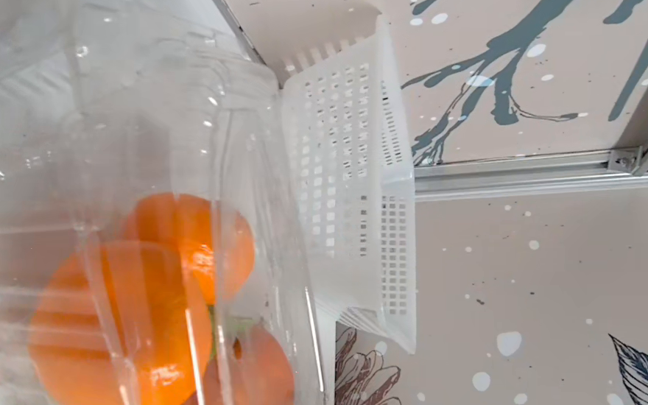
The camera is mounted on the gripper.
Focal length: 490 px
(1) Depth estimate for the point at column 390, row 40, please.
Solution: approximately 49.3 centimetres
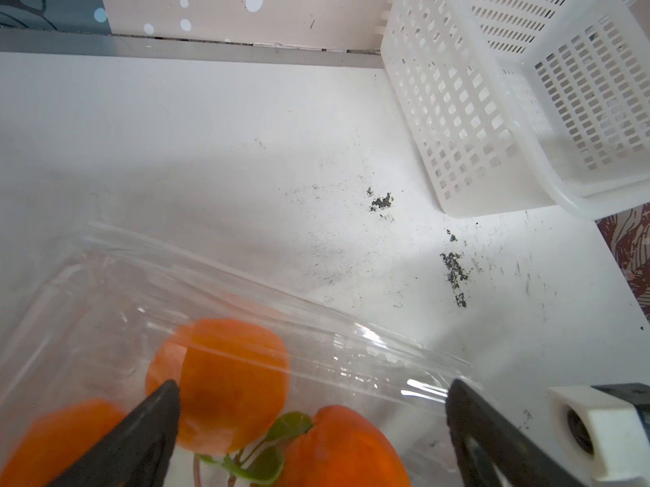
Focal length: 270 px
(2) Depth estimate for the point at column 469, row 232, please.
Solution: approximately 28.0 centimetres
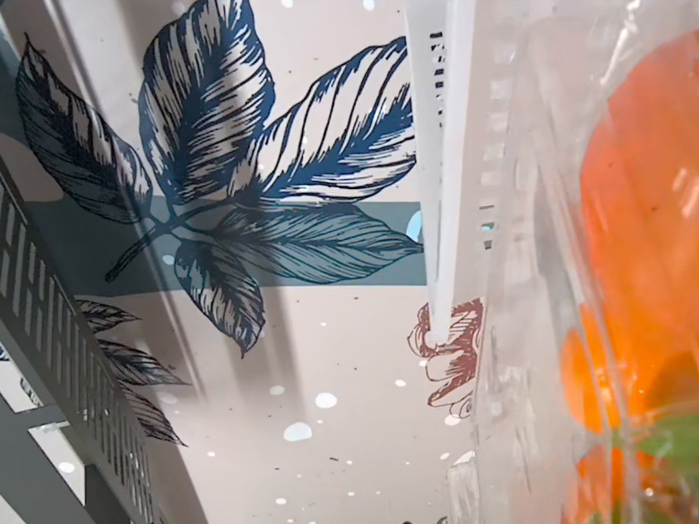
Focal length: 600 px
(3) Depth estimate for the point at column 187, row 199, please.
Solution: approximately 52.0 centimetres
